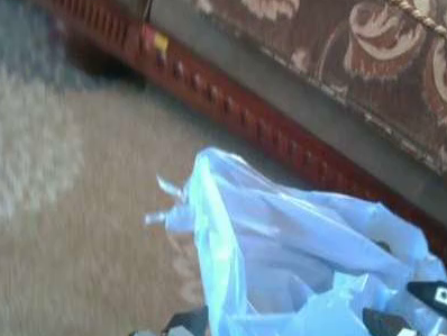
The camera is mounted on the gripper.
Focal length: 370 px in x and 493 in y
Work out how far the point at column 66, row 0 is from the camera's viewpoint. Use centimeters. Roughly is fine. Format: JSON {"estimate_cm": 81}
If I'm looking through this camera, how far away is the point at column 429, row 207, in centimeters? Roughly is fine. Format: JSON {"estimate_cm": 80}
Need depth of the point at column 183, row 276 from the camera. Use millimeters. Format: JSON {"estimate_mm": 641}
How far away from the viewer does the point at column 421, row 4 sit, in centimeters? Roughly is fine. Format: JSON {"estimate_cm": 62}
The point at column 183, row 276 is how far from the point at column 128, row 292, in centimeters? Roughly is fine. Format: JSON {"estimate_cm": 10}
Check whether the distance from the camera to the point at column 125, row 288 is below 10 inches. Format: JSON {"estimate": false}
